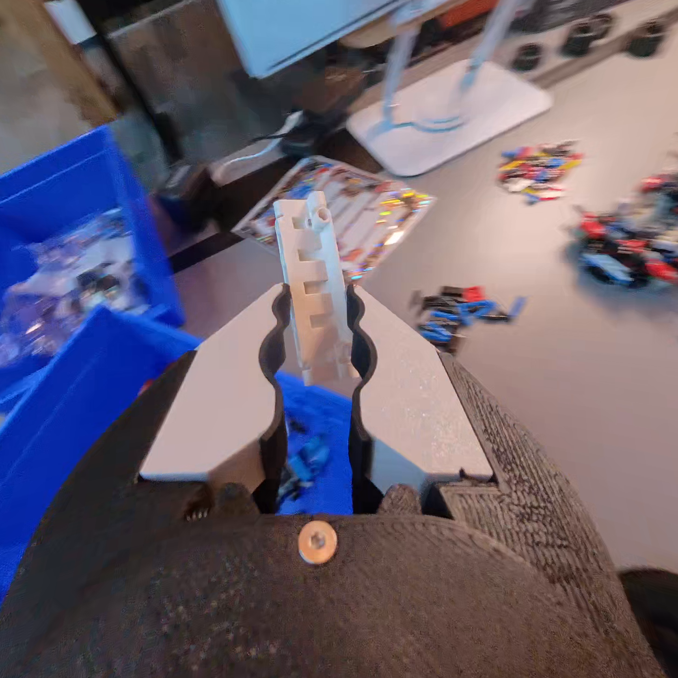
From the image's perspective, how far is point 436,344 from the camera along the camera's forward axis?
1.042 ft

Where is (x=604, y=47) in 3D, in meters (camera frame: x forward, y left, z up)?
(0.449, -0.363, 0.404)

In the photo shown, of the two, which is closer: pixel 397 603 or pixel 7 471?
pixel 397 603

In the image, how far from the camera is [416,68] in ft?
1.639

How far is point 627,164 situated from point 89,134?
2.110 feet

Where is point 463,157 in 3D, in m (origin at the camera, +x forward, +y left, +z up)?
(0.410, -0.155, 0.231)

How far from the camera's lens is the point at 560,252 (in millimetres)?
339

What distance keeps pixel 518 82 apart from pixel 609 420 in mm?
450

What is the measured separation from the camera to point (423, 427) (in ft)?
0.248

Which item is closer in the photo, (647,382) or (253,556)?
(253,556)

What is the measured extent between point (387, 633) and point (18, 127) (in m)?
3.377

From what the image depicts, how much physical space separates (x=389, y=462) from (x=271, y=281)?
13.18 inches

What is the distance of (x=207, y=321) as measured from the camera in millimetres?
369

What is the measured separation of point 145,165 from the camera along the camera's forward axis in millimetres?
1651

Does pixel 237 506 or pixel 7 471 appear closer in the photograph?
pixel 237 506

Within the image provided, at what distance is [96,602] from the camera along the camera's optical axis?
0.044m

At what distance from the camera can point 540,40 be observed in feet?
1.562

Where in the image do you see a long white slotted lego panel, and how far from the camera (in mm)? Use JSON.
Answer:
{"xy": [311, 275], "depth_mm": 149}

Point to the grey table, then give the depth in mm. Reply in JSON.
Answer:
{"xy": [562, 414], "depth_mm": 283}
